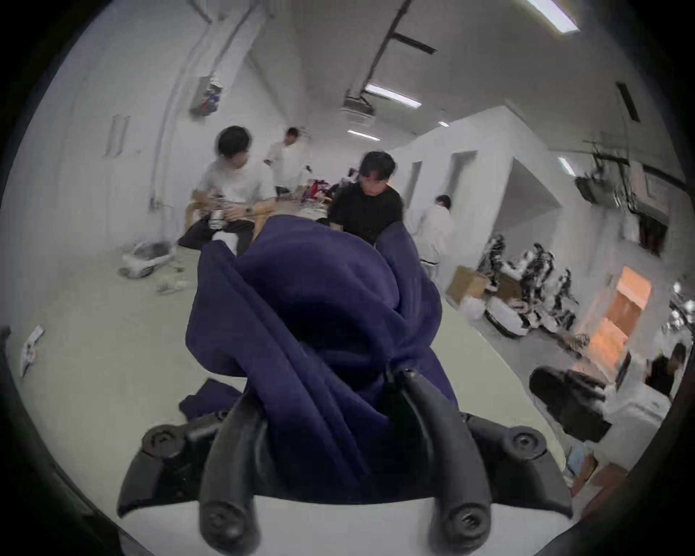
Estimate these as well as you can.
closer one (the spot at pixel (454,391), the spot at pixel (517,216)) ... the spot at pixel (454,391)
